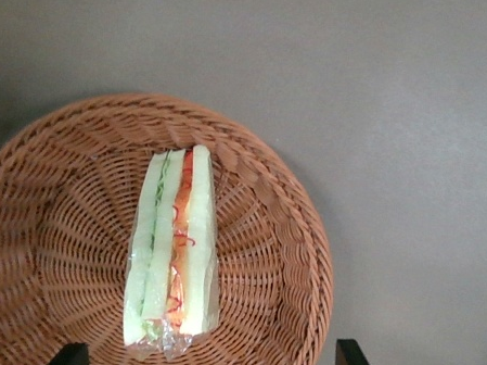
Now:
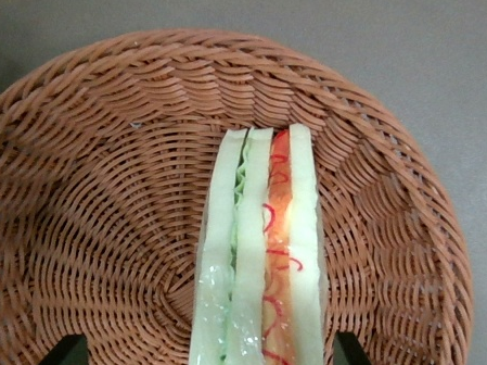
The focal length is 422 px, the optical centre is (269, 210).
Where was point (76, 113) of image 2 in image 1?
[50, 157]
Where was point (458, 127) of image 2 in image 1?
[325, 129]
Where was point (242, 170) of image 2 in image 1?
[161, 183]
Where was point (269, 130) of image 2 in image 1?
[182, 151]
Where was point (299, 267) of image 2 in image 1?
[193, 244]
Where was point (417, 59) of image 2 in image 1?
[288, 83]
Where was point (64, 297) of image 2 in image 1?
[63, 283]
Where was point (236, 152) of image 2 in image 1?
[158, 171]
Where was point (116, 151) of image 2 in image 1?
[83, 177]
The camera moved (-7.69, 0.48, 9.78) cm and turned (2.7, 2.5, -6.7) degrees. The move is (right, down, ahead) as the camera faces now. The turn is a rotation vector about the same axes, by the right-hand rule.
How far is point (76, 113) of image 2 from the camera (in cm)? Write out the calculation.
Same point in image 1: (50, 157)
Lens distortion: small
With the camera's turn undone = (50, 157) rotated by (-2.7, -2.5, 6.7) degrees = (34, 149)
Disparity in x = 34 - 76 = -42 px
Pixels from centre = 34 - 269 = -235 px
Depth = (focal length · move right - pixels from centre · move ahead) / disparity = (422 · (-7.69) - (-235) · 9.78) / (-42) = (-3245.18 - (-2298.3)) / (-42) = -946.88 / (-42) = 22.5 cm
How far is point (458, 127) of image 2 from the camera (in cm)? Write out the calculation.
Same point in image 1: (325, 129)
Lens distortion: small
With the camera's turn undone = (325, 129) rotated by (-2.7, -2.5, 6.7) degrees = (314, 156)
Disparity in x = 314 - 458 = -144 px
Pixels from centre = 314 - 269 = 45 px
Depth = (focal length · move right - pixels from centre · move ahead) / disparity = (422 · (-7.69) - 45 · 9.78) / (-144) = (-3245.18 - 440.1) / (-144) = -3685.28 / (-144) = 25.6 cm
